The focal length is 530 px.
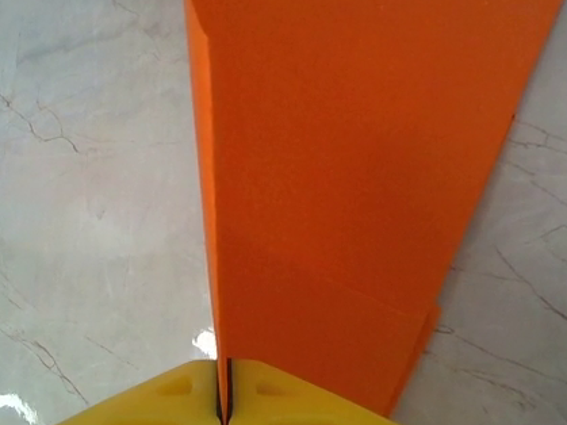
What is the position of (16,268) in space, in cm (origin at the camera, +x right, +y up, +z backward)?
(-9.6, -2.0, -18.2)

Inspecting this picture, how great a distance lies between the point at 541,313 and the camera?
0.345 ft

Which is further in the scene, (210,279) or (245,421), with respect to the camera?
(210,279)

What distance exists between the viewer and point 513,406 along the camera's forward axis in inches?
4.14

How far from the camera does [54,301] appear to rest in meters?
0.169

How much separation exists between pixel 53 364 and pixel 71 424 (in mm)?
110

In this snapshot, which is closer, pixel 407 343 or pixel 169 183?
pixel 407 343

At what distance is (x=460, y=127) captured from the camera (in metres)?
0.115

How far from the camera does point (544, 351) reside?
104 millimetres

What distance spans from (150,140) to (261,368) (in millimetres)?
95

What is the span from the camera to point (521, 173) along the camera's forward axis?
110 mm

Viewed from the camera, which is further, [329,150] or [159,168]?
[159,168]

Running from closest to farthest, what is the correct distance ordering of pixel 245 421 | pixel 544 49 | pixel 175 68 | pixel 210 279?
pixel 245 421 → pixel 544 49 → pixel 210 279 → pixel 175 68

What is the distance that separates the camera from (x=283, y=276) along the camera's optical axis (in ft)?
0.406

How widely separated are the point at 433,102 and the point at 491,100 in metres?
0.011

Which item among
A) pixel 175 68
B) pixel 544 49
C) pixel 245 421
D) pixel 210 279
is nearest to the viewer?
pixel 245 421

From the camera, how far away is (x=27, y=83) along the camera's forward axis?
196 millimetres

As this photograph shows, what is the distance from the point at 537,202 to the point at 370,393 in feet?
0.167

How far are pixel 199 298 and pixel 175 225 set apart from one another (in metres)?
0.023

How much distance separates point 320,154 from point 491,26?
4.4cm

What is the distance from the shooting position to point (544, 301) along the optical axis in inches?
4.14

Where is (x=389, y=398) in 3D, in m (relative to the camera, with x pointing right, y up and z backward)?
(0.022, -0.039, -0.115)

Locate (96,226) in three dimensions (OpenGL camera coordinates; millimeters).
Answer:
(-60, -5, -165)
